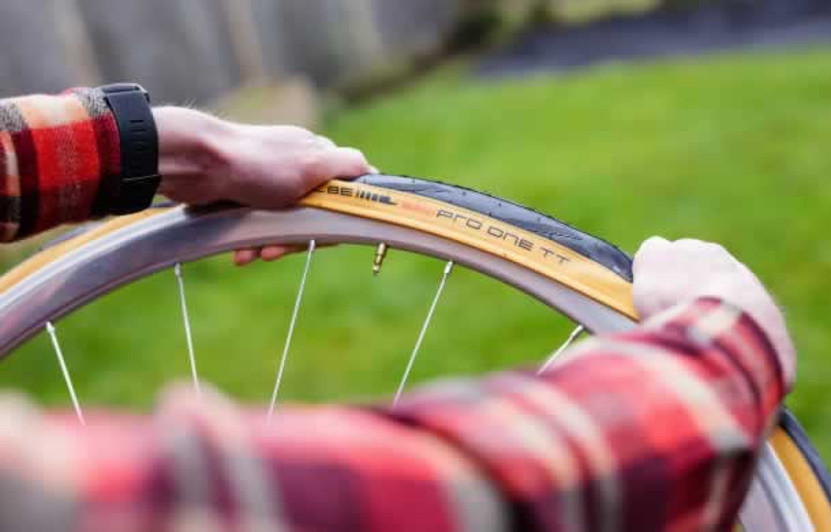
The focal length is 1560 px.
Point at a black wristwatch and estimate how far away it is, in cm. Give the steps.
Position in the image: (134, 149)
Endpoints: (130, 83), (137, 212)
Size in the image = √((137 - 130)² + (212 - 83)²) = 129 px
True size ≈ 6.8 cm
Depth = focal length × true size / size in the image = 1560 × 6.8 / 129 = 82.2 cm
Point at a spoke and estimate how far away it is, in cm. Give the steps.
Position in the image: (291, 329)
Endpoints: (269, 418), (313, 240)
Size in the image = √((313 - 269)² + (418 - 240)²) = 183 px
True size ≈ 10.0 cm
Depth = focal length × true size / size in the image = 1560 × 10.0 / 183 = 85.2 cm
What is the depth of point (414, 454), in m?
0.556
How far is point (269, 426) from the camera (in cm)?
55.3
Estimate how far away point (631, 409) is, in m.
0.588
